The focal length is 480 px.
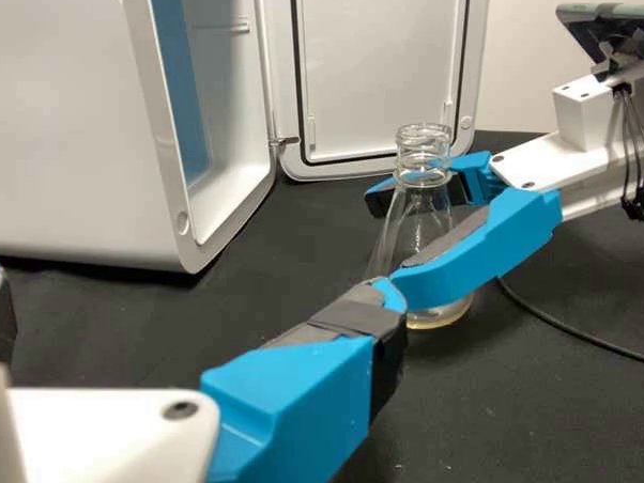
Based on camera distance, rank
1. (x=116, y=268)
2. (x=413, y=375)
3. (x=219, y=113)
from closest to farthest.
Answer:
(x=413, y=375) → (x=116, y=268) → (x=219, y=113)

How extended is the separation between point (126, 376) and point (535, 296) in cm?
29.7

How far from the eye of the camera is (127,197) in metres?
0.36

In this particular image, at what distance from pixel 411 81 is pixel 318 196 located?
0.18 m

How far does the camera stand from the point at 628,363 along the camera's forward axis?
11.81 inches

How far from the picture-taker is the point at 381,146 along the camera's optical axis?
631mm

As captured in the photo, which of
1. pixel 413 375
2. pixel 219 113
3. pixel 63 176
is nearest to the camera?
pixel 413 375

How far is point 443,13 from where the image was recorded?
1.880 ft

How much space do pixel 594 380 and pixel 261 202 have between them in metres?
0.39

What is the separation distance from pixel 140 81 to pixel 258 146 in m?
0.27

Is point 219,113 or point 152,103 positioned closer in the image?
point 152,103

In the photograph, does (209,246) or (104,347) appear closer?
(104,347)

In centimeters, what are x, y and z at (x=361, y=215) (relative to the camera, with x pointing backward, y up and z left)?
(-52.2, 2.9, -4.3)

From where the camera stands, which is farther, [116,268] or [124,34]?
[116,268]

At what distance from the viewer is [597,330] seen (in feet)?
1.08

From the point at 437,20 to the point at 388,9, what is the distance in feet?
0.20

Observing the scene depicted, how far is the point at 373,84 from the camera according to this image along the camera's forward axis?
1.942 ft

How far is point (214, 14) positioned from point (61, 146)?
258mm

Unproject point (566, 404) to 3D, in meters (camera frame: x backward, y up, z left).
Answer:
(-0.273, -0.091, -0.137)

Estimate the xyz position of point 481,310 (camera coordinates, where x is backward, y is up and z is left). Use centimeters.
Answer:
(-35.6, -5.1, -11.8)

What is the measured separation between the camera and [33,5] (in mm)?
308

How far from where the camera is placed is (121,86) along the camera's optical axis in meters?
0.32

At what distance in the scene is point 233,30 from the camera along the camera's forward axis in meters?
0.53
